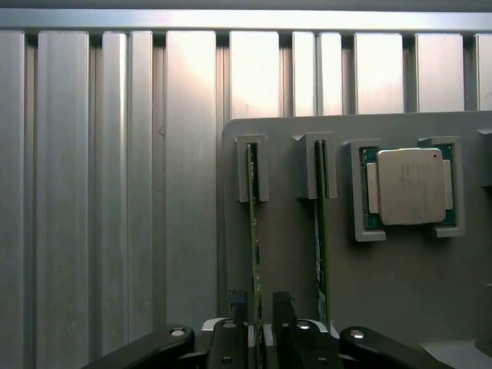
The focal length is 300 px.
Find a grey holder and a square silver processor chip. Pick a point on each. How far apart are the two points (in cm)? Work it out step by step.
Grey holder: pixel (384, 300), depth ≈ 18.1 cm
Square silver processor chip: pixel (410, 187), depth ≈ 16.9 cm
Gap in the image plane ≈ 6.9 cm
Depth gap = 18.1 - 16.9 = 1.2 cm
Total distance = √(gap in the image plane² + depth gap²) = √(6.9² + 1.2²) = 7.0 cm
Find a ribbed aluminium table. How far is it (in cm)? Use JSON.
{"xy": [92, 191], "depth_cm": 18.6}
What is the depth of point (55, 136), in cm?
18.6
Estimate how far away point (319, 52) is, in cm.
19.2
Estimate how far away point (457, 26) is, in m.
0.19
